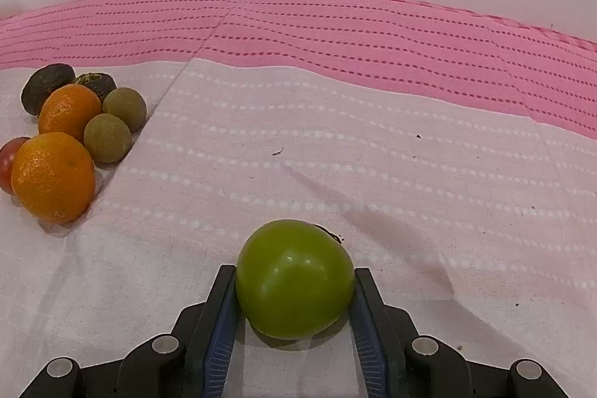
After turning this image a quarter turn counterclockwise, is the orange seen at column 52, row 169 above or below the tomato seen at column 295, row 279?
1) below
2) above

1

Nudge the tomato seen at column 295, row 279 a little rightward in the picture: are the orange seen at column 52, row 169 and the tomato seen at column 295, row 279 then closer together or further apart?
1) further apart
2) closer together

1

